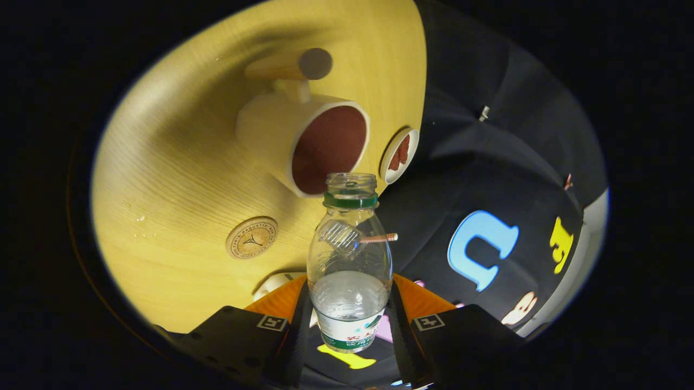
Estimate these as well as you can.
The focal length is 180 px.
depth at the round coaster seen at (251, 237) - 23.5 centimetres
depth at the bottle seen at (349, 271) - 9.4 centimetres
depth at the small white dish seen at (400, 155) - 50.7 centimetres
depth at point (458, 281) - 51.0 centimetres
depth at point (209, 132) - 11.2 centimetres
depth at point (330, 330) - 10.4 centimetres
